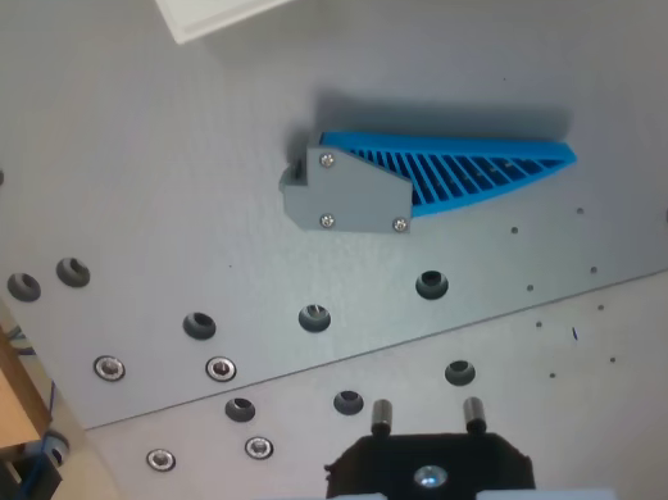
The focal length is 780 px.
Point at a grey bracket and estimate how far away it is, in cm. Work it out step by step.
Pixel: (331, 190)
Opposite edges: (279, 185), (410, 193)
Size in pixels = √((410 − 279)² + (193 − 185)²) = 131 px
Physical size ≈ 6.2 cm
Depth = focal length × physical size ÷ size in pixels = 780 × 6.2 ÷ 131 = 36.9 cm
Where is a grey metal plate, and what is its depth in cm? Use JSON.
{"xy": [144, 145], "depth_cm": 40.1}
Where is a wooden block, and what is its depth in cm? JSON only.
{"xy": [23, 412], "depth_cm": 47.7}
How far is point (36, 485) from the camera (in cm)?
151.9
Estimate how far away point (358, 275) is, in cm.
43.6
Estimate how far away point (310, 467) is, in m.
0.498
